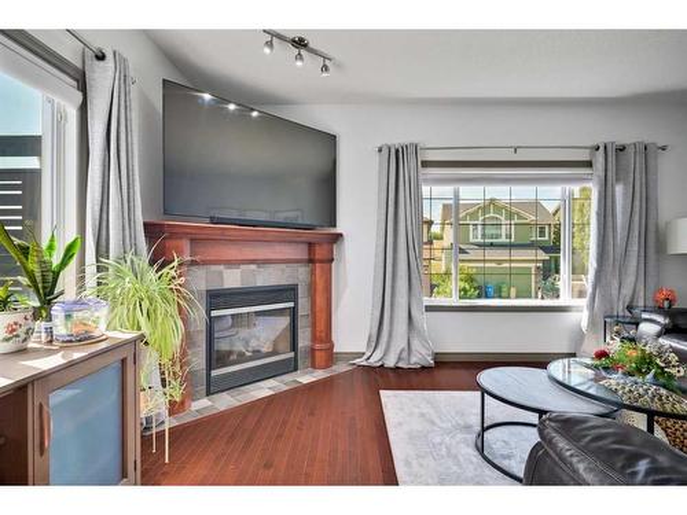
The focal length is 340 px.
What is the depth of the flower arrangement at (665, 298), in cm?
303.7
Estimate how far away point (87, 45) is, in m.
1.83
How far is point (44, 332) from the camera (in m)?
1.29
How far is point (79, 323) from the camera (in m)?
1.28
